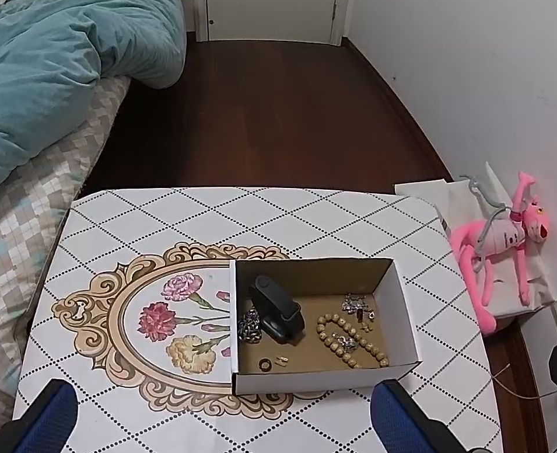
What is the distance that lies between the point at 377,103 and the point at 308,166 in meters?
0.709

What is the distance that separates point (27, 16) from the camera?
81.0cm

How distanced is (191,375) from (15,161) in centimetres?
40.6

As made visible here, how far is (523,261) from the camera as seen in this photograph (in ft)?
2.604

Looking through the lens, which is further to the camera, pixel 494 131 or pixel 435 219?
pixel 494 131

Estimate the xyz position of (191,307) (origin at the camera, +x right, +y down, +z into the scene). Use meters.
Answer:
(-0.100, 0.093, 0.394)

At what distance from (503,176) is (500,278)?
32.8cm

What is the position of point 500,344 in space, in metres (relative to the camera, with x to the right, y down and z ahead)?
(0.682, 0.317, 0.886)

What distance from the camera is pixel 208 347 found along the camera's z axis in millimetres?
366

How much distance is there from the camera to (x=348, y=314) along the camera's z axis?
410mm

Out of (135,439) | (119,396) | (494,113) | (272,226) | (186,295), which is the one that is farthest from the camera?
(494,113)

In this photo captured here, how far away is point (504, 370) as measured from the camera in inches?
32.87

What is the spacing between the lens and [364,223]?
0.513 m

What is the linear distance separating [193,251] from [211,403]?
194 millimetres

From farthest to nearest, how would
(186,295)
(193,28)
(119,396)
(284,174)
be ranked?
(193,28), (284,174), (186,295), (119,396)

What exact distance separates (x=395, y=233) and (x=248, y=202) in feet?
0.715

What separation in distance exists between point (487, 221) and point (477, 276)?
0.147 meters

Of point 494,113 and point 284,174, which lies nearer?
point 494,113

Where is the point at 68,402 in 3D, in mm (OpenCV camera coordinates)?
(-60, 50, 82)

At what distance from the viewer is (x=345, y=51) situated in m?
2.186

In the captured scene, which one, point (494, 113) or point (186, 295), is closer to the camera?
point (186, 295)

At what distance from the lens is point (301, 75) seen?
183.8cm

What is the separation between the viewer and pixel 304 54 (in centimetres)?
206.0
